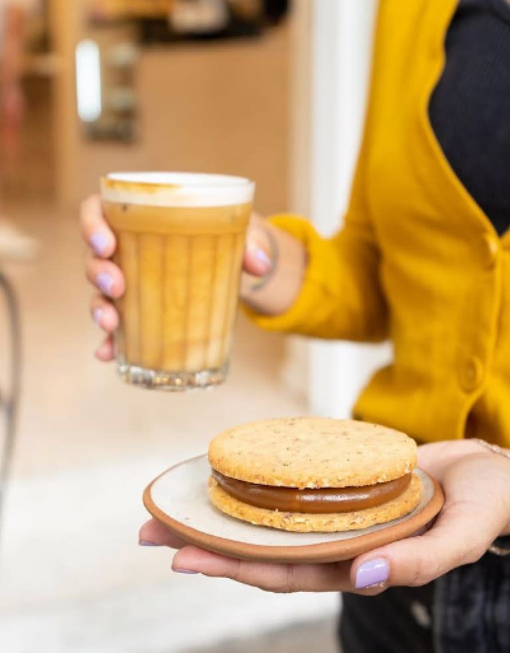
distance from camera to the top cookie at (312, 453)? No need to be exact.
approx. 66 centimetres
The bottom cookie at (316, 519) or the glass of coffee bigger?
the glass of coffee
What is the maximum extent of the terracotta rim plate at (268, 543)? No need to be exact.
approx. 12 centimetres
Which is closer: the glass of coffee, the terracotta rim plate at (268, 543)?
the terracotta rim plate
The glass of coffee at (176, 272) is how far from the alfajor cookie at (314, 473)? No need to be exact.
approx. 21 centimetres
